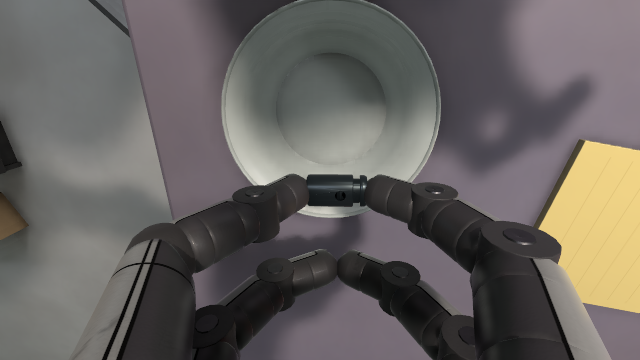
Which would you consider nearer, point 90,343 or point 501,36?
point 90,343

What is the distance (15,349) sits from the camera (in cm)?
149.0

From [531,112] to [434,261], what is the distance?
13.4 centimetres

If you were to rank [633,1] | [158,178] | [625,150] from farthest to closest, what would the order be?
[158,178] → [625,150] → [633,1]

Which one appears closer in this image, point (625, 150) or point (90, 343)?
point (90, 343)

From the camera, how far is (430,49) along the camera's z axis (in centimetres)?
18.7

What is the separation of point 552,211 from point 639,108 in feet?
0.275

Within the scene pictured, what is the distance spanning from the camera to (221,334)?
0.091 meters

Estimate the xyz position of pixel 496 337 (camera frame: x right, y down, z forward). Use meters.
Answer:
(0.031, 0.027, 0.050)

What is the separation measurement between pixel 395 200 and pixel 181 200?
0.196 metres

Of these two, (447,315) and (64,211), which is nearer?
(447,315)

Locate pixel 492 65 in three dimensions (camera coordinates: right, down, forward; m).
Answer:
(0.112, -0.074, 0.188)

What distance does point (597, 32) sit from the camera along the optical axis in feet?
0.580

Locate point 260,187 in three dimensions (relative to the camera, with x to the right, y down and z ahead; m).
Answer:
(-0.023, 0.003, 0.110)

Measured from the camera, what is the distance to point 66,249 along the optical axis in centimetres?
122.1

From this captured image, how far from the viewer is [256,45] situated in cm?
16.0

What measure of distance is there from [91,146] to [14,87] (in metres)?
0.293

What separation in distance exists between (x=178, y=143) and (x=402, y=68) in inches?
6.71

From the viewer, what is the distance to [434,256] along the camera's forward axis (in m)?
0.244

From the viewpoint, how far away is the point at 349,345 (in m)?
0.289

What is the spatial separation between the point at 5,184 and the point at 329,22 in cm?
156.5

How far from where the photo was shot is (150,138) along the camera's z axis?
1.010 m

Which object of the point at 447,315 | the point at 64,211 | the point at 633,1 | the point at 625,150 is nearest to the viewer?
the point at 447,315
